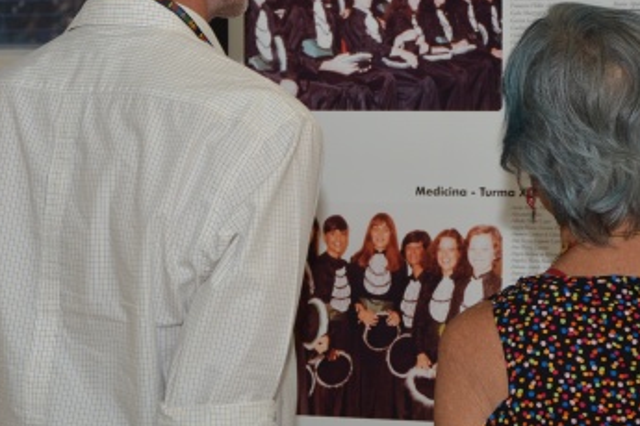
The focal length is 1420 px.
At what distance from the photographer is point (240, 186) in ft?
4.84

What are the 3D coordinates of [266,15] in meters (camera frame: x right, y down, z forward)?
(-0.10, -0.37, 2.67)

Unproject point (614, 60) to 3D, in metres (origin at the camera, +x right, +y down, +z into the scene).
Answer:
(0.31, -0.16, 1.48)

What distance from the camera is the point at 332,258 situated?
8.76 feet

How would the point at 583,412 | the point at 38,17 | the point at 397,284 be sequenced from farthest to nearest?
the point at 38,17 > the point at 397,284 > the point at 583,412

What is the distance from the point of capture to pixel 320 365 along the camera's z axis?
2.70 meters

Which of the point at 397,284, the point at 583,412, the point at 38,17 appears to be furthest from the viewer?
the point at 38,17

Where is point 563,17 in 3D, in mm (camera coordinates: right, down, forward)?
(265, -213, 1535)

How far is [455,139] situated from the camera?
258 cm

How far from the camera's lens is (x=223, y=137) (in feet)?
4.86

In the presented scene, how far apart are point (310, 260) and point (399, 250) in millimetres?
173

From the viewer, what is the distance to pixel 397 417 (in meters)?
2.66

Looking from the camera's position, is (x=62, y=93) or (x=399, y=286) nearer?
(x=62, y=93)

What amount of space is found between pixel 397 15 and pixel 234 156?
3.88 feet

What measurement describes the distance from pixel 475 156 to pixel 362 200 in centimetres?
23

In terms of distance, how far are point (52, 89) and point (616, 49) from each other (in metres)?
0.62

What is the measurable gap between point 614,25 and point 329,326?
1286mm

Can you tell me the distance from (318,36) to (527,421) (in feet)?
4.36

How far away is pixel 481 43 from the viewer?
2.54m

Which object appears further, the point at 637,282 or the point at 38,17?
the point at 38,17

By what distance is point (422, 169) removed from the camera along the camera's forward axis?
8.53ft

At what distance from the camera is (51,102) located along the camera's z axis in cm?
158

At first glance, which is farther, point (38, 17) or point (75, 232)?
point (38, 17)
